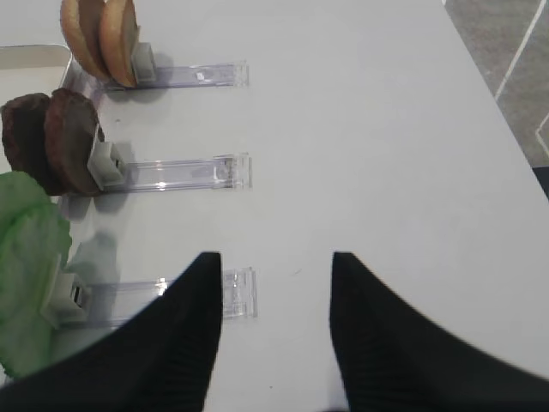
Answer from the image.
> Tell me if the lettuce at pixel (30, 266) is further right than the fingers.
no
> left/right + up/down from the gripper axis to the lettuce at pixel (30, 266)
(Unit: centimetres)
left: 16 / down: 7
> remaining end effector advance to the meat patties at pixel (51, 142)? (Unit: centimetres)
21
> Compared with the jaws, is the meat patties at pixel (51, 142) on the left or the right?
left
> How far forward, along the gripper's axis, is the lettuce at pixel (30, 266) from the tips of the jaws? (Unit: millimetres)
129
